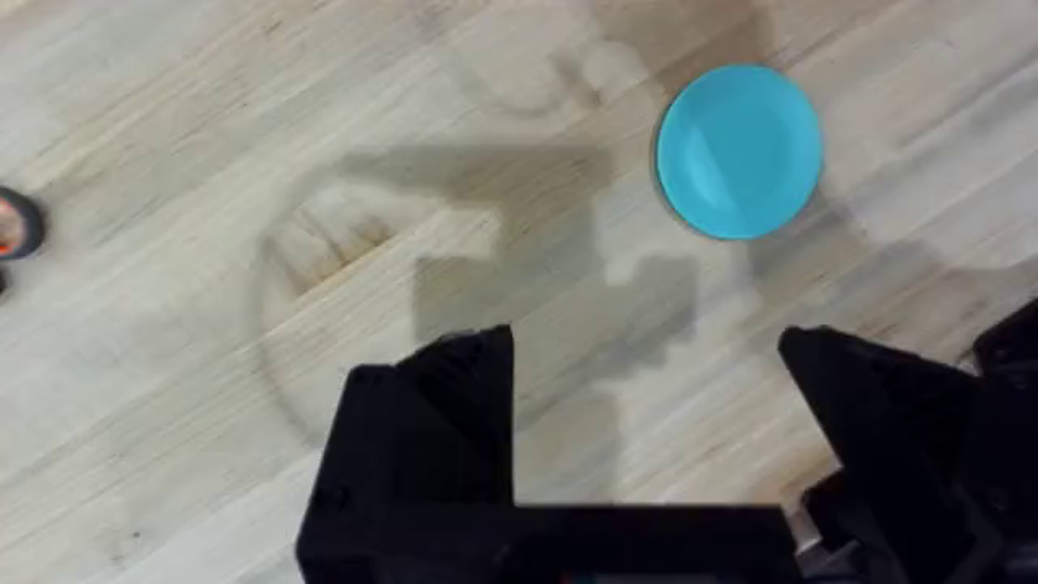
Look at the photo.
The depth of the turquoise plate at [742, 150] is 0.398 meters.
The span of the turquoise plate at [742, 150] from edge to edge is 0.117 meters.
The real-world distance between the turquoise plate at [742, 150] and the light wood table at [197, 148] is approximately 0.352 meters.
